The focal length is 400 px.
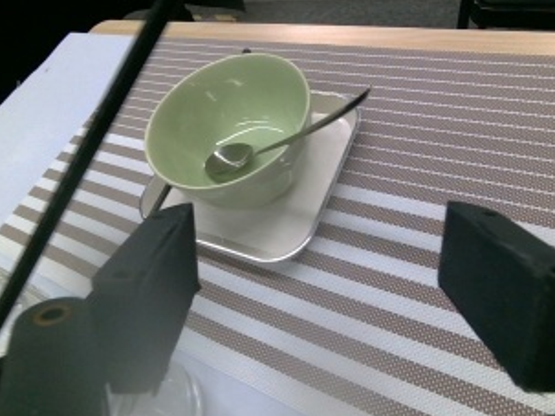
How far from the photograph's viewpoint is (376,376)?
0.721 feet

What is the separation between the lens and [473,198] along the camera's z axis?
0.257 meters

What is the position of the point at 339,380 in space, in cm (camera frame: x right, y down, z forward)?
(3.5, 9.7, 22.4)

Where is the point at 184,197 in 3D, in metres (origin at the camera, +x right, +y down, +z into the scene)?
(-0.077, -0.009, 0.329)

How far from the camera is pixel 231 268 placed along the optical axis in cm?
28.4

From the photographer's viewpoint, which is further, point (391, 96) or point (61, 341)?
point (391, 96)

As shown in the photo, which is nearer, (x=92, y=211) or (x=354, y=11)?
(x=92, y=211)

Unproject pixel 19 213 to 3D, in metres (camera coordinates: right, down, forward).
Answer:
(-0.250, 0.005, 0.387)

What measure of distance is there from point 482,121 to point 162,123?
0.772 feet

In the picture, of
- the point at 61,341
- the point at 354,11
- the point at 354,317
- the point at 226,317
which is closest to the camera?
the point at 61,341

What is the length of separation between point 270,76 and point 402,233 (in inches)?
5.85

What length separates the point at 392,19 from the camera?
1.357 metres

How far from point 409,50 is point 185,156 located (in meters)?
0.215

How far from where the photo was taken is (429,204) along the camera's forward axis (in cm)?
26.4

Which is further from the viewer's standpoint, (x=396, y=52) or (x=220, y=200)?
(x=396, y=52)

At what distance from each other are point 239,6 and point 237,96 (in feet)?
4.089

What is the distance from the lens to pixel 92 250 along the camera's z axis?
33.3 cm

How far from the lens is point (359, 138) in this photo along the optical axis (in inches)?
12.23

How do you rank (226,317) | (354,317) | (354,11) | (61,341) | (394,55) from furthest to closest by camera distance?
(354,11) → (394,55) → (226,317) → (354,317) → (61,341)

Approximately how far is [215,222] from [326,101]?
0.437 ft

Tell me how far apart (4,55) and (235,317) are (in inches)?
49.29

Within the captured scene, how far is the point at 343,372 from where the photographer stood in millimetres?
226

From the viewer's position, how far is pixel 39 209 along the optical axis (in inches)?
15.02
